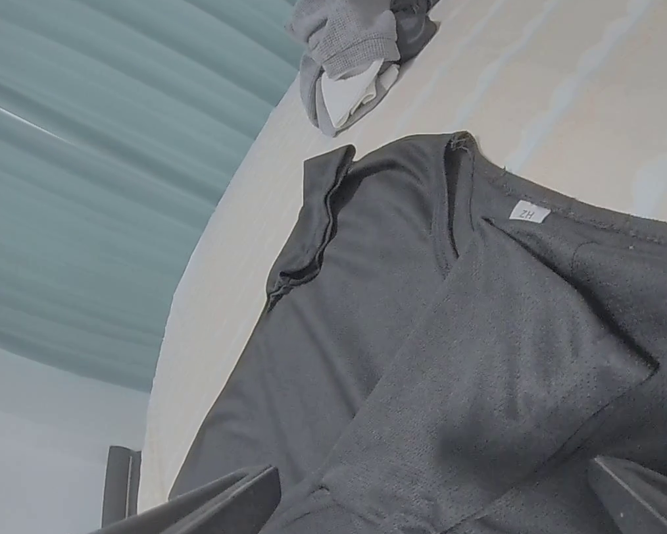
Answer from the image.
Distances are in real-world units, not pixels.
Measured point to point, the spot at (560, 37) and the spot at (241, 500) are 11.0 in apart.
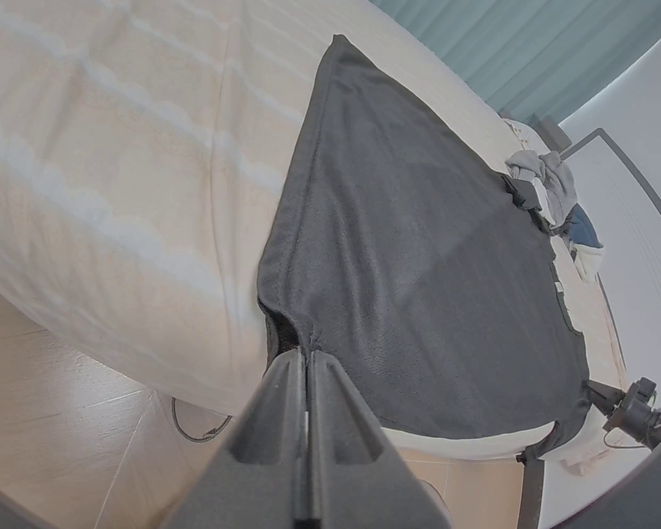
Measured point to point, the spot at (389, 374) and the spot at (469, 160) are 14.2 in apart.
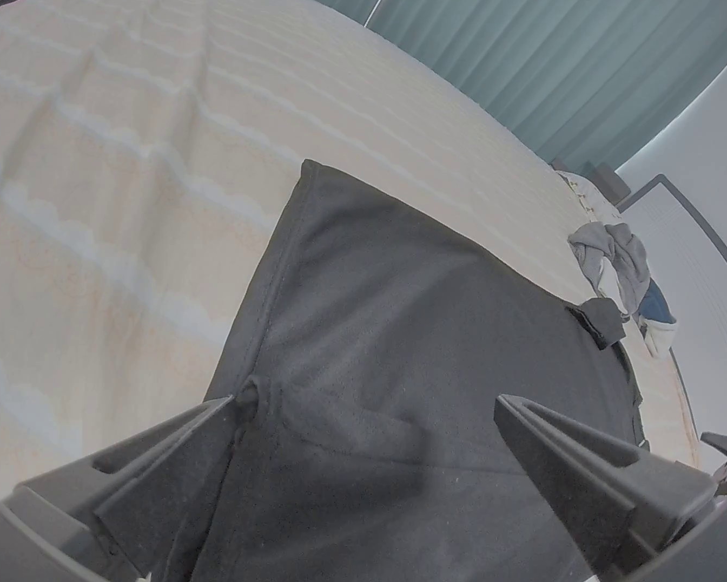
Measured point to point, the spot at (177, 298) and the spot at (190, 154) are 4.2 in apart.
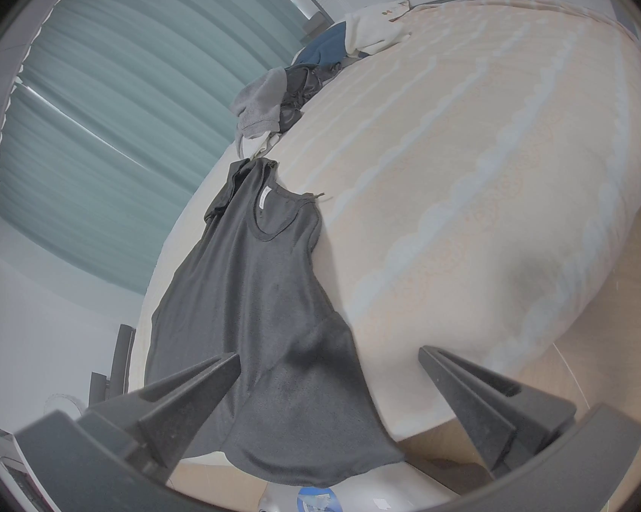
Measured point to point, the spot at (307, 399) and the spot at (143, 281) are 109.9 in apart.
